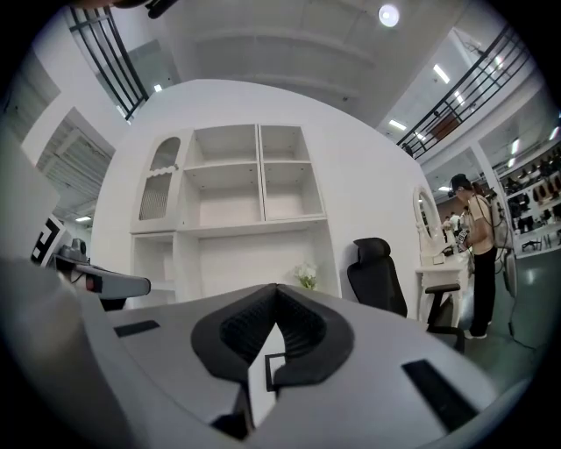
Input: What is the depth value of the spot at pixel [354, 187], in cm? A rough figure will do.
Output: 98 cm
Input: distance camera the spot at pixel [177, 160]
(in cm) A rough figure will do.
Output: 57 cm
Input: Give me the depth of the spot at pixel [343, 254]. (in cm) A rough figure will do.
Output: 81 cm
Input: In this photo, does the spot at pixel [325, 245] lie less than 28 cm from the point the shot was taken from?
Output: no
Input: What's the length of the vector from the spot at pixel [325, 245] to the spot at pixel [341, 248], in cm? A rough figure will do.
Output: 27 cm
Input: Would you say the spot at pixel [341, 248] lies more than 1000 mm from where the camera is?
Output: no
